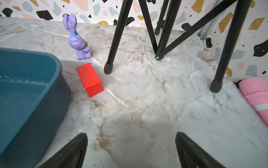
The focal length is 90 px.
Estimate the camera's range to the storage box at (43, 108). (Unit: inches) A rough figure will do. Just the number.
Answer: 4
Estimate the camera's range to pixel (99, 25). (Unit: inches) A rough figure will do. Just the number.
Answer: 14
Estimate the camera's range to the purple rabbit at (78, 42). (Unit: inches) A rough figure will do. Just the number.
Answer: 8
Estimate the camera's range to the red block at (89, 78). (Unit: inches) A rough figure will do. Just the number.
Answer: 7
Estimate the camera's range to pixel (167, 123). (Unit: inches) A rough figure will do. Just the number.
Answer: 6
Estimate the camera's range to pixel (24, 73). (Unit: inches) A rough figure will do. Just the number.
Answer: 7
